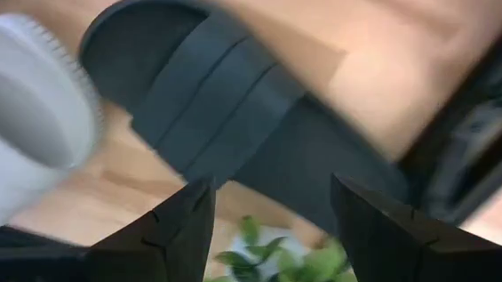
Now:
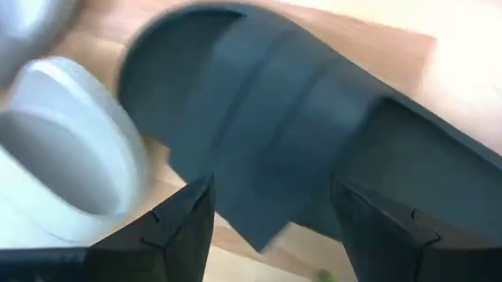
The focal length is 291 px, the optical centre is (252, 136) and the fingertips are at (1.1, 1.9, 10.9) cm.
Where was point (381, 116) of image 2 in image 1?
[298, 109]
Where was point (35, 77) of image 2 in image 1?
out of view
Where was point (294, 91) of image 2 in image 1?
[244, 86]
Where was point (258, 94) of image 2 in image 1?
[215, 85]
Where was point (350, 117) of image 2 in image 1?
[280, 109]
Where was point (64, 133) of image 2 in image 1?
[13, 86]
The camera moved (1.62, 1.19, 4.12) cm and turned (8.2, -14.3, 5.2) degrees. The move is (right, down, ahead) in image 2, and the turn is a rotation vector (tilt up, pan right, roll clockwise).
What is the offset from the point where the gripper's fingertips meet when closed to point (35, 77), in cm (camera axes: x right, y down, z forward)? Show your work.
In image 1: out of view, so can't triangulate
Estimated depth ≈ 16.6 cm
Right of the camera = (x - centre x) × depth / focal length = (35 - 252) × 16.6 / 291 = -12.4 cm
Down from the camera = (y - centre y) × depth / focal length = (77 - 136) × 16.6 / 291 = -3.4 cm
Offset = (right, down, depth) - fingertips = (-12.4, -3.4, 16.6) - (1.1, 1.9, 10.9) = (-13.5, -5.3, 5.7) cm
Between the fingers? no
